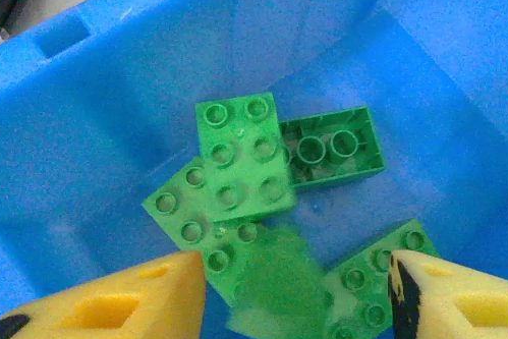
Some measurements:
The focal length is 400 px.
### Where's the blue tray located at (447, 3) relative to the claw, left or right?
right

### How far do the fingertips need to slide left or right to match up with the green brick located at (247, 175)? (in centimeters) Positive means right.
-1.8

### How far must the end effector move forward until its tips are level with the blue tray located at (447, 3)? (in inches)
5.4

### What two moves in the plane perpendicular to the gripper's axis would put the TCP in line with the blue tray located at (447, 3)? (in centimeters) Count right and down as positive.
7.6, -3.8

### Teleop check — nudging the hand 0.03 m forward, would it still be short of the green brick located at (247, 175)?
yes

